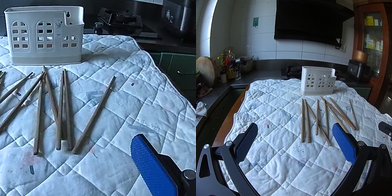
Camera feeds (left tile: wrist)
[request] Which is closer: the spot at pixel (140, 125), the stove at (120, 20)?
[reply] That's the spot at pixel (140, 125).
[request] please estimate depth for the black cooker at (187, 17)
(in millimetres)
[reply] 832 mm.
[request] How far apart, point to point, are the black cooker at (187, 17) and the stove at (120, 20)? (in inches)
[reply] Straight line: 14.6 in.
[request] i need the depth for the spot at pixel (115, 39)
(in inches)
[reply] About 26.8 in.
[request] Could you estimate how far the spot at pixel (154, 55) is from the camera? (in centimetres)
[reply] Roughly 82.0 cm.
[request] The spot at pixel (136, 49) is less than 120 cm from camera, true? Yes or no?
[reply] Yes
